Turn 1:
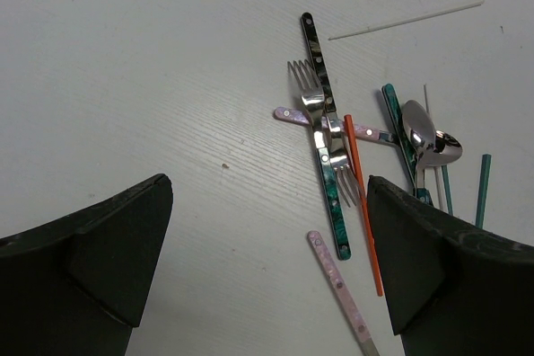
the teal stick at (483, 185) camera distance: 16.1 in.
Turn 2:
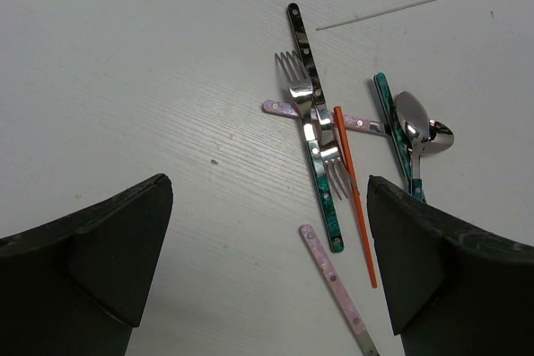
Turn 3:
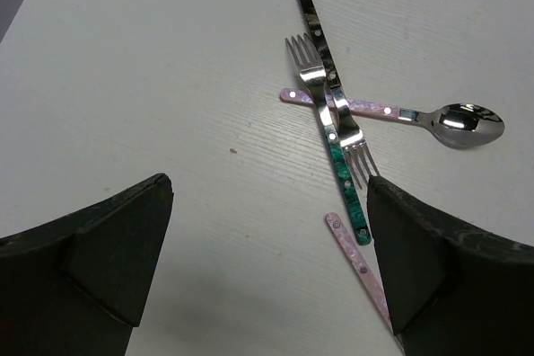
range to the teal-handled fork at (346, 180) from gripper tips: 7.4 in.
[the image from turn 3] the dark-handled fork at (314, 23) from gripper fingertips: 9.5 in.
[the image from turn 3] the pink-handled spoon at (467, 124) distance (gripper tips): 9.8 in.
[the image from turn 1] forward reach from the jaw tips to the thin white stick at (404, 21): 11.8 in.
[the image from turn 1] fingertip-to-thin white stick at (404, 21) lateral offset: Right 6.0 in.
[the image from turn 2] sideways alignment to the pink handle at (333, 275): Right 2.2 in.
